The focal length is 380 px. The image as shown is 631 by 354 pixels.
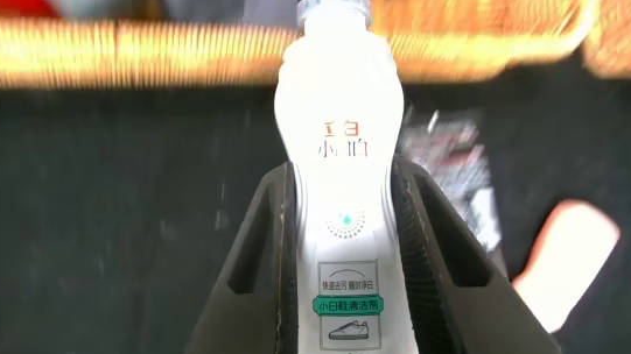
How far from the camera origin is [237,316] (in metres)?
0.072

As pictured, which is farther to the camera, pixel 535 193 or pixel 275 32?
pixel 535 193

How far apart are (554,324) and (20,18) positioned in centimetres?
38.7

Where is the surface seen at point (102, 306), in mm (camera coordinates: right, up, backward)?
(-135, -82, -233)

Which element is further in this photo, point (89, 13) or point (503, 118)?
point (503, 118)

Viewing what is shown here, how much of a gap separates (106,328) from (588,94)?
1.330 ft

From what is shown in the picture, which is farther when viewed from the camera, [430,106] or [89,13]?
[430,106]

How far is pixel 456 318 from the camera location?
7.1cm

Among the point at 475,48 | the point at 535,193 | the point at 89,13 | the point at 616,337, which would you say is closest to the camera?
the point at 89,13

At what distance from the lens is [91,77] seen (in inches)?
8.41

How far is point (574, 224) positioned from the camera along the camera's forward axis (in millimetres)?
289

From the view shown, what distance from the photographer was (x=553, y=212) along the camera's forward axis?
0.305 meters

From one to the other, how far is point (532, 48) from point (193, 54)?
0.195 metres

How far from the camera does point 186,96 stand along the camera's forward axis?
24.3cm

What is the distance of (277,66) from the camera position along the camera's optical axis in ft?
0.693

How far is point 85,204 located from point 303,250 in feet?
0.617

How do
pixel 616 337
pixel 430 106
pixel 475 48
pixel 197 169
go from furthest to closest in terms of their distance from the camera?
pixel 616 337, pixel 430 106, pixel 197 169, pixel 475 48

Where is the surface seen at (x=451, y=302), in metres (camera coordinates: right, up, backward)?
(0.027, -0.025, -0.075)

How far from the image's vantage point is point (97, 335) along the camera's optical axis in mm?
232

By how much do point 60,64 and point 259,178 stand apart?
12.7cm

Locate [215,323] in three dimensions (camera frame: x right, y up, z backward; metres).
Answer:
(-0.019, -0.028, -0.071)

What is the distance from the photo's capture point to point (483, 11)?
10.73 inches

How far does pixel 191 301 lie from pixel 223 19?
176mm
